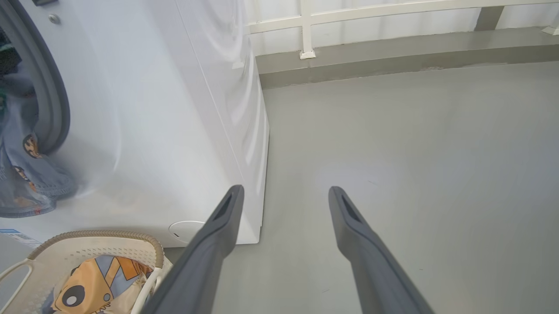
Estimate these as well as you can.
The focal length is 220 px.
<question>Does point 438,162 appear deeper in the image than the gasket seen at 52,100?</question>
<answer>yep</answer>
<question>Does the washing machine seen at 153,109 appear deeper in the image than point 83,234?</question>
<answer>nope</answer>
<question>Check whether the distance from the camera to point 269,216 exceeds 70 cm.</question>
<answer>nope</answer>
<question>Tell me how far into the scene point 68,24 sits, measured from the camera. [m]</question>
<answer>0.168 m.</answer>
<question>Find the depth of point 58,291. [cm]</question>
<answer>It's about 36.3 cm away.</answer>
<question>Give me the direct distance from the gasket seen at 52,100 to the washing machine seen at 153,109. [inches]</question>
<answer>They're about 4.9 in apart.</answer>
